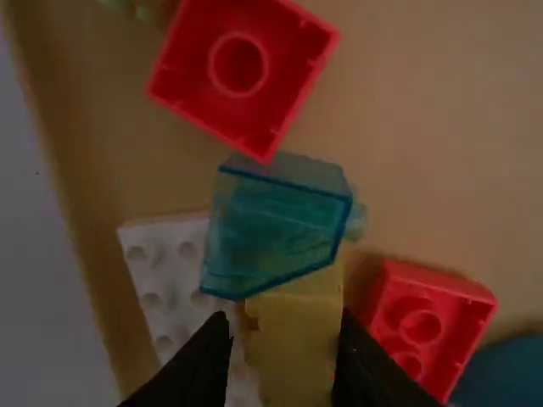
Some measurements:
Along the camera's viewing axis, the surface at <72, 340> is 13.9 cm out.
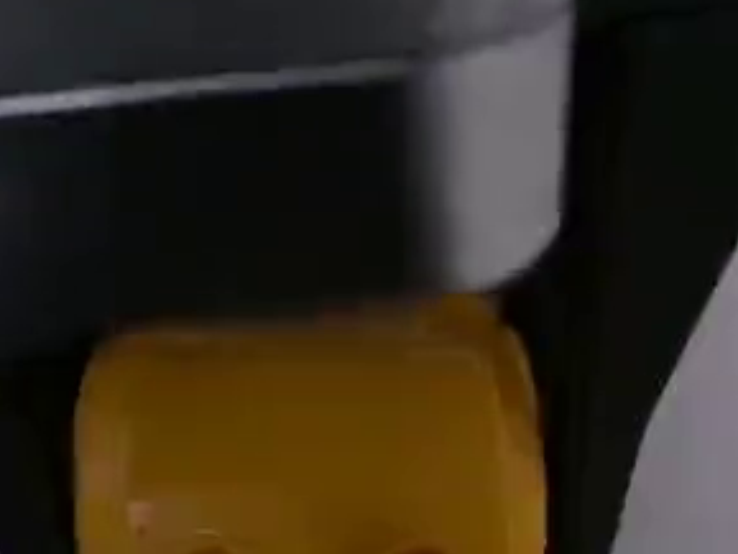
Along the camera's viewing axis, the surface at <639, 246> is 9.7 cm out.
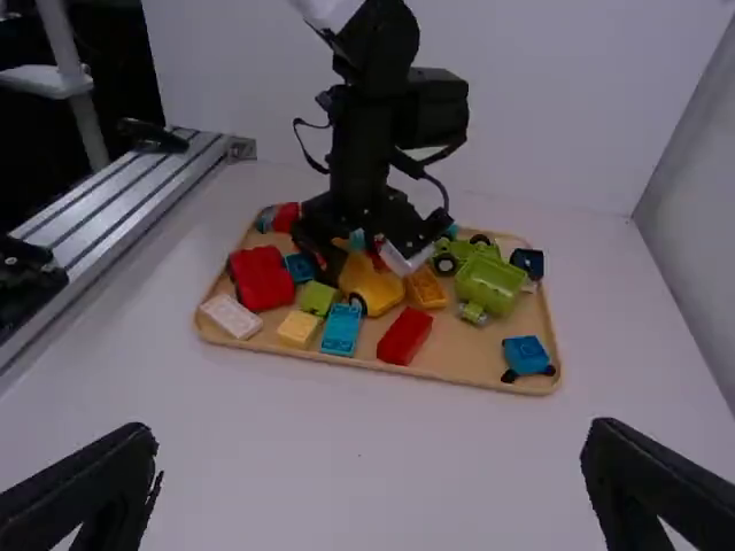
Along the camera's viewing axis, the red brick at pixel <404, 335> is 44.6 cm out.
